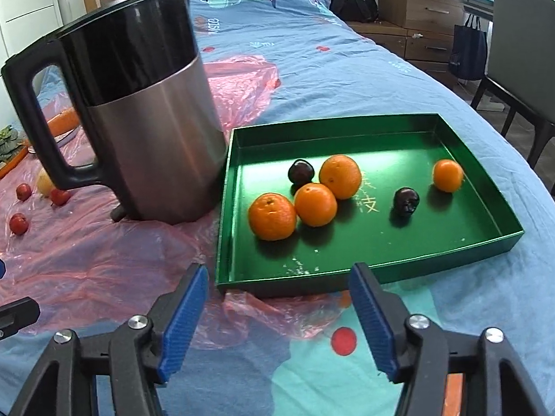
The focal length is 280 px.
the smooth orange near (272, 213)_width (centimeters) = 4.3
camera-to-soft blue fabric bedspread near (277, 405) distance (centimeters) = 15.2
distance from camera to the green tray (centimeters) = 24.3
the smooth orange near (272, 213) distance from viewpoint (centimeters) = 24.0
